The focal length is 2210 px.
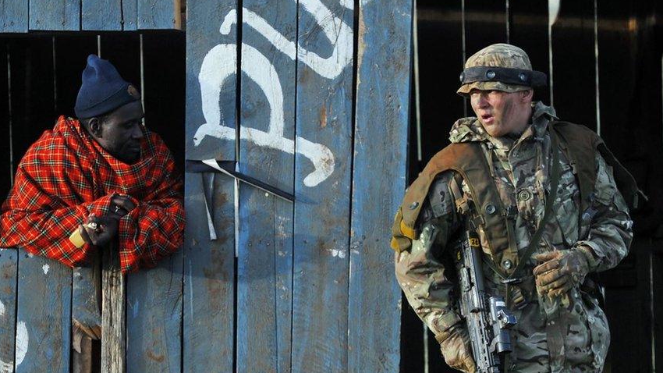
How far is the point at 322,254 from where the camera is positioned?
9.46 meters

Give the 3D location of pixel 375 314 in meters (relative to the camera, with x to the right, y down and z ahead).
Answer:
(0.19, 0.54, 9.35)

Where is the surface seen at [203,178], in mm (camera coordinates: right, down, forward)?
(-562, -36, 9663)

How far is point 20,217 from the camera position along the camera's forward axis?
31.2ft

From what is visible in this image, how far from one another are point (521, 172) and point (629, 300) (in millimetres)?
5555

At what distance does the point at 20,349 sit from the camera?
9.73 meters

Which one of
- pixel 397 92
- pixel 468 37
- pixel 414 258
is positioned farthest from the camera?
pixel 468 37

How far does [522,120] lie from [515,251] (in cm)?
55

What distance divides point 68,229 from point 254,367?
1006 mm

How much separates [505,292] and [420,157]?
578 centimetres

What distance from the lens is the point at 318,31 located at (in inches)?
377

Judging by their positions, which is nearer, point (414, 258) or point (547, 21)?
point (414, 258)

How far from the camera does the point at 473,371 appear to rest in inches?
308

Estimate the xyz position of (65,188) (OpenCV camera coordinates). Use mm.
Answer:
(-1164, 9, 9646)

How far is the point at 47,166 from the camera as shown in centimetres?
968

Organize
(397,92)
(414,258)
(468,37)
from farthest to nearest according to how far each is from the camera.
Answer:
(468,37)
(397,92)
(414,258)

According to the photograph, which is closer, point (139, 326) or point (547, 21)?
point (139, 326)

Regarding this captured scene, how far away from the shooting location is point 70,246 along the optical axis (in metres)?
9.33

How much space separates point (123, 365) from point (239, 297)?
59 centimetres

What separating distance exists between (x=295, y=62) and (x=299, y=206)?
24.9 inches

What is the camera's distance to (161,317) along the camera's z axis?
9633mm

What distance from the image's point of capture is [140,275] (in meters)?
9.64
